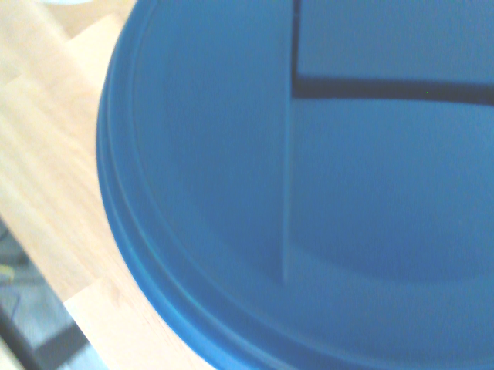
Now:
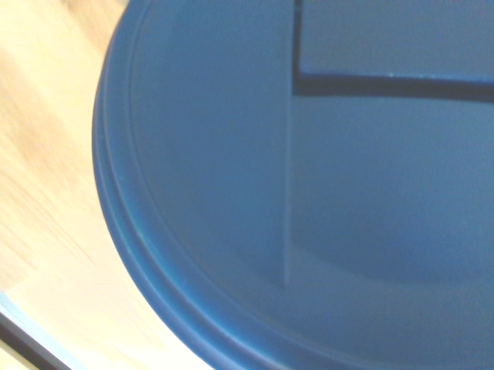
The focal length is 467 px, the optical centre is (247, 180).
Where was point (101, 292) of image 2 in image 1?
[148, 307]
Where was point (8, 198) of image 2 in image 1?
[79, 196]
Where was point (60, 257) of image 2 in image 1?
[115, 263]
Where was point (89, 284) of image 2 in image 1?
[138, 295]
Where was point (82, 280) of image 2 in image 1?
[132, 291]
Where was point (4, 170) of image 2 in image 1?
[81, 169]
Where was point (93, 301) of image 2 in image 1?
[138, 317]
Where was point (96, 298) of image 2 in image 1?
[142, 314]
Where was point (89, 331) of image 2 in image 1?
[130, 353]
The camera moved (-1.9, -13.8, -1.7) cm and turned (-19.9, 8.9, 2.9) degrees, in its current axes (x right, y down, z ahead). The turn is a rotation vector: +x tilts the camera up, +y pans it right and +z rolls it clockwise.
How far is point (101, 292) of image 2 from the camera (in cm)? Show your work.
In image 1: (148, 307)
Lens distortion: small
Without the rotation = (148, 307) rotated by (19.9, -8.9, -2.9) degrees = (76, 150)
Disparity in y = 150 - 292 = -142 px
Pixels from centre = 150 - 180 = -30 px
Depth = (focal length × move down - pixels from centre × move ahead) / disparity = (467 × (-13.8) - (-30) × (-1.7)) / (-142) = (-6444.6 - 51) / (-142) = -6495.6 / (-142) = 45.7 cm
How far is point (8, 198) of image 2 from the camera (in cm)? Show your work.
In image 1: (79, 196)
Lens distortion: small
Without the rotation = (79, 196) rotated by (19.9, -8.9, -2.9) degrees = (-23, 35)
Disparity in y = 35 - 198 = -163 px
Pixels from centre = 35 - 180 = -145 px
Depth = (focal length × move down - pixels from centre × move ahead) / disparity = (467 × (-13.8) - (-145) × (-1.7)) / (-163) = (-6444.6 - 246.5) / (-163) = -6691.1 / (-163) = 41.0 cm
